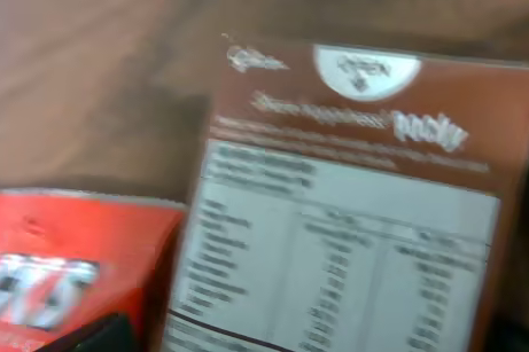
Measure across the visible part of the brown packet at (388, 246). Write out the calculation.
True size ~ 7.3 cm
Endpoints: (192, 204), (499, 270)
Size in the image = sqrt((499 - 192)**2 + (270 - 204)**2) = 314 px
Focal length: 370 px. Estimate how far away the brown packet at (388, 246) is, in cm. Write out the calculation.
Depth = focal length * true size / size in the image = 370 * 7.3 / 314 = 8.6 cm
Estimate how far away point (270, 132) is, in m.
0.093
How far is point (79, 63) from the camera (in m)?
0.149
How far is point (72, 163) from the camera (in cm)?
14.6
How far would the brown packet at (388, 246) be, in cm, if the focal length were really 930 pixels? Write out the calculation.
Depth = focal length * true size / size in the image = 930 * 7.3 / 314 = 21.6 cm
